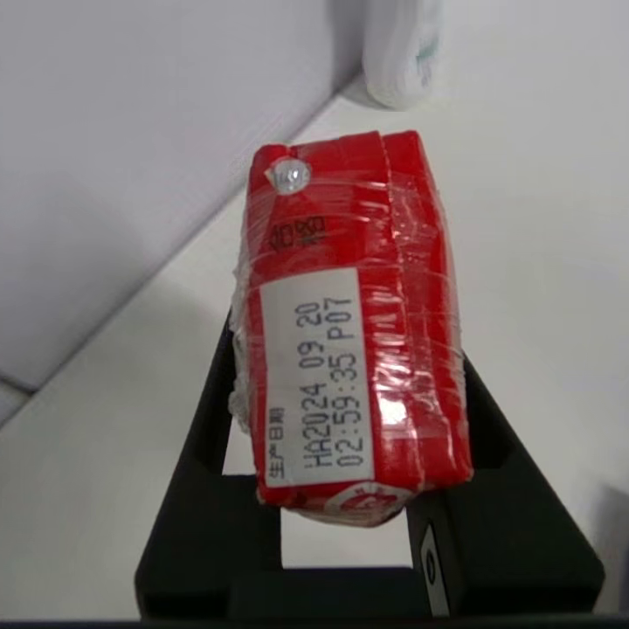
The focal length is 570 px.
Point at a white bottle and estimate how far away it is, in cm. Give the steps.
Location: (409, 24)
Edge pixels: (364, 50), (435, 56)
Span in pixels = sqrt((435 - 364)**2 + (56 - 50)**2) = 71 px
Physical span ~ 4.1 cm
Distance from the camera = focal length * physical span / span in pixels = 570 * 4.1 / 71 = 32.9 cm
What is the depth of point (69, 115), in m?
0.222
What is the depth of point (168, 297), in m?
0.328
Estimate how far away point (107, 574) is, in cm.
27.2
